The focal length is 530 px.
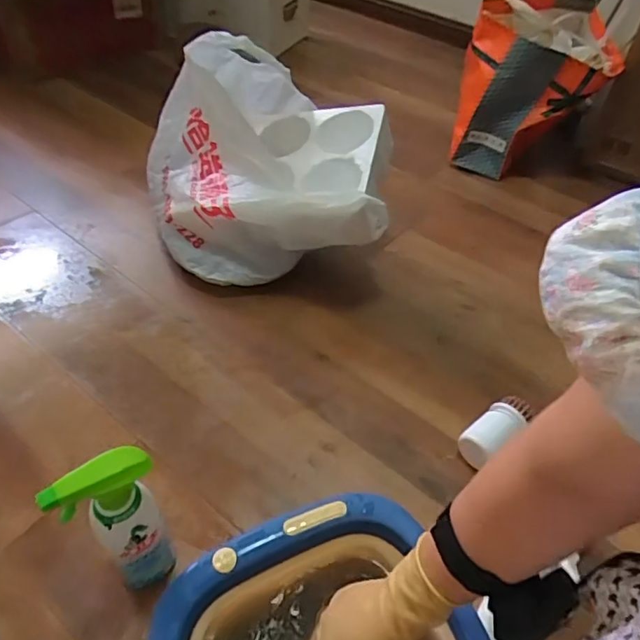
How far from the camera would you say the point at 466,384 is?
2.789ft

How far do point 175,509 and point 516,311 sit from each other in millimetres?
683

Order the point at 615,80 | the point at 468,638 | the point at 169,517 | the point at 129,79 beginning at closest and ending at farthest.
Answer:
the point at 468,638
the point at 169,517
the point at 615,80
the point at 129,79

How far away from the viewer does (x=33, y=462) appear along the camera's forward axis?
718 mm

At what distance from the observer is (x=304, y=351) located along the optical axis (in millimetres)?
868

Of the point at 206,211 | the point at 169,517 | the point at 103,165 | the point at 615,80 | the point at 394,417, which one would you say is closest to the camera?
the point at 169,517

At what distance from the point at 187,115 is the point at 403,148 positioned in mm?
554

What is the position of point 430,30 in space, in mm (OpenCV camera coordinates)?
(415, -1089, 1966)

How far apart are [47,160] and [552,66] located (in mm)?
1164

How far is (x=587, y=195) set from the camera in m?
1.397

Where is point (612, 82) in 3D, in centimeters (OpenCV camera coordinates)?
(64.3, -52.2, 114.4)

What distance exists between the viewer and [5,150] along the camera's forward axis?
1.209 meters

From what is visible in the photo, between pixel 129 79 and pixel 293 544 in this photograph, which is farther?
pixel 129 79

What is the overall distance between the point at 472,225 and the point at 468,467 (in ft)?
1.954

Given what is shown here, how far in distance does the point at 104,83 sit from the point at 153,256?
864 millimetres

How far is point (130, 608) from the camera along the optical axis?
0.600 meters

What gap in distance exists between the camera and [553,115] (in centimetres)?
121.9

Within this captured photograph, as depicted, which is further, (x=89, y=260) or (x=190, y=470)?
(x=89, y=260)

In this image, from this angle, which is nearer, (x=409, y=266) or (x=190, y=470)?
(x=190, y=470)

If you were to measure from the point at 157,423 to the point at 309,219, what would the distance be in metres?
0.395

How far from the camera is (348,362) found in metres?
0.857

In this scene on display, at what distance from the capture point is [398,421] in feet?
2.612

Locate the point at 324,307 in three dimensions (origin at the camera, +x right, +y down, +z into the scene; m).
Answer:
(0.009, -0.024, 0.973)
